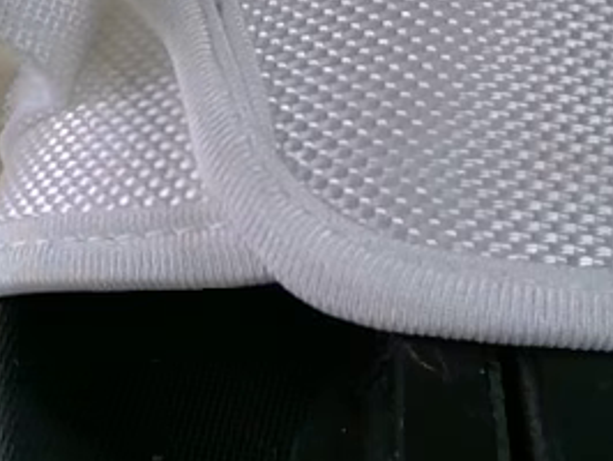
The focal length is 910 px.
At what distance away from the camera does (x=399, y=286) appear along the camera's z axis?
0.075 meters

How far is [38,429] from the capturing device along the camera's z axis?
0.105 meters

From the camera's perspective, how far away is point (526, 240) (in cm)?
7.6

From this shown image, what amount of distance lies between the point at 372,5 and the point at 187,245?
0.100ft

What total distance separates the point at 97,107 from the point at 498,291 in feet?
0.176

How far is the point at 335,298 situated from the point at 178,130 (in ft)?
0.100

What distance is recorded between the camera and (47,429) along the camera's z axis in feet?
0.345

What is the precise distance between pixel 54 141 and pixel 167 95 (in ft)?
0.053

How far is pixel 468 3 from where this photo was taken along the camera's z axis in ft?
0.294

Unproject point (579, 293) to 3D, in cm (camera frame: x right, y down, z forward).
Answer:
(2.2, 0.5, 7.2)

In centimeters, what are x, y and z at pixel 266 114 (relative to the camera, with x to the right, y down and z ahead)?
(-0.4, -1.2, 9.0)

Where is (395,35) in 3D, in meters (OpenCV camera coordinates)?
(0.009, -0.020, 0.090)

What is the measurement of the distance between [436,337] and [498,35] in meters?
0.033

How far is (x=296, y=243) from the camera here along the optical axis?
82mm

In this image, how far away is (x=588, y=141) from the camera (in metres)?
0.082

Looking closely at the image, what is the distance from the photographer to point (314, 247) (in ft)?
0.264

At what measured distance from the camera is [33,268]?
103 millimetres

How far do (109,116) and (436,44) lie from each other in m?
0.038
